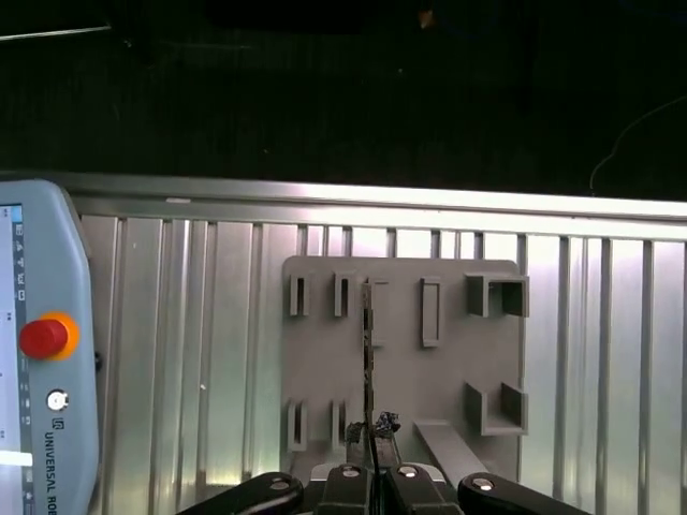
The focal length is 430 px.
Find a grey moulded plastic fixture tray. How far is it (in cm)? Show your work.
Pixel: (447, 333)
Endpoints: (282, 368), (520, 371)
Span in pixels = √((520 − 282)² + (371 − 368)²) = 238 px
Actual span ≈ 20.9 cm
Depth = focal length × actual span ÷ span in pixels = 430 × 20.9 ÷ 238 = 37.8 cm
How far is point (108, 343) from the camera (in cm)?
36.6
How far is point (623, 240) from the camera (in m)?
0.388
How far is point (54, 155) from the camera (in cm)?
114.9
